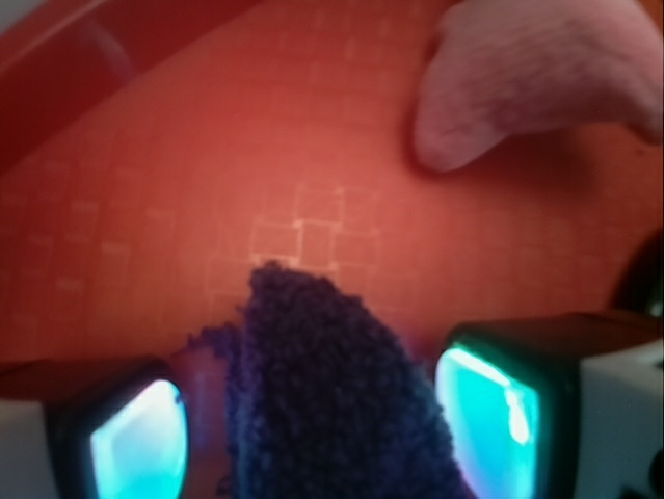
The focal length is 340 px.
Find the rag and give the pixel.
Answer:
[333,395]

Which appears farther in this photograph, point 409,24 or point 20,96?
point 409,24

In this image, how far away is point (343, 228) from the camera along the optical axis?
0.076 meters

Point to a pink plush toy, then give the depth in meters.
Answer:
(540,74), 0.051 meters

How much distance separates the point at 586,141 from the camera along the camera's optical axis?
8.6 cm

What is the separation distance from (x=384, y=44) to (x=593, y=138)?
62 millimetres

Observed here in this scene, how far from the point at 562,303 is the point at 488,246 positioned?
2.3 centimetres

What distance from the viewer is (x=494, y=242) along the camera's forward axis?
0.260ft

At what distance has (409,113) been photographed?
8.2cm

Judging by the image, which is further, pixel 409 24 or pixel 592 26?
pixel 409 24

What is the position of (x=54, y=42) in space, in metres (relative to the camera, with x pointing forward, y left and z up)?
(0.062, 0.053, 0.043)

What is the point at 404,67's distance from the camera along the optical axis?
8.4 cm

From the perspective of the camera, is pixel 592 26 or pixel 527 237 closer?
pixel 592 26

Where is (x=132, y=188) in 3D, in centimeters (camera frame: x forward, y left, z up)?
(7.3, 4.0, 1.4)

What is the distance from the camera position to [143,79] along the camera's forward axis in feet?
0.253

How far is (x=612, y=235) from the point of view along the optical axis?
0.272 feet

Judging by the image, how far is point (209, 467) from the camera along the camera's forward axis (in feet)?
0.213

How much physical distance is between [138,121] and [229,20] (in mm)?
34

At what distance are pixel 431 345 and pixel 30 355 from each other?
8.5 centimetres
